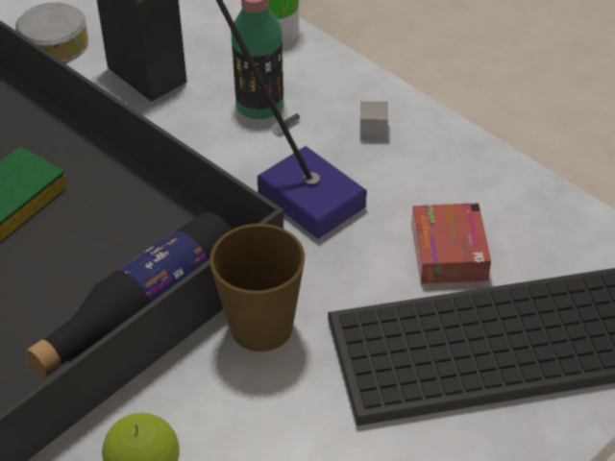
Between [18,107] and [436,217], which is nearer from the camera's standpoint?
[436,217]

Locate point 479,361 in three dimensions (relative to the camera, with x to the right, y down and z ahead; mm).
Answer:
(160, 122, 1157)

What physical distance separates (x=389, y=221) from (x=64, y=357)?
379mm

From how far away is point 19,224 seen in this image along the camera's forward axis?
1304 millimetres

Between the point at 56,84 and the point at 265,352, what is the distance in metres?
0.440

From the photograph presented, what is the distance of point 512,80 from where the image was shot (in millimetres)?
2436

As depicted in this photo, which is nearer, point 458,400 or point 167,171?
point 458,400

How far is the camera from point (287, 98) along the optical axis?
4.765ft

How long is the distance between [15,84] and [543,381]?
724 millimetres

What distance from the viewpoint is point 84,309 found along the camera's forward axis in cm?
114.8

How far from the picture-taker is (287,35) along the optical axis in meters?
1.516

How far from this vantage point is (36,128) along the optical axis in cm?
141.6

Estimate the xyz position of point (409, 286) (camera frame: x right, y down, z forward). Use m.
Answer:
(0.103, 0.056, 1.245)

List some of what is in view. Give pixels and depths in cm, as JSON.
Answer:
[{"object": "bottle", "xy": [129, 291], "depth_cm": 115.4}, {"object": "can", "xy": [55, 29], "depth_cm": 149.3}]

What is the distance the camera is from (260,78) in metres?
1.239

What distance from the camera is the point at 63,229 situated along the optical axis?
130.3 centimetres

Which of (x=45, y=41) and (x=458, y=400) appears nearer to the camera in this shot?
(x=458, y=400)

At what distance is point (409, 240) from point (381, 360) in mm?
176
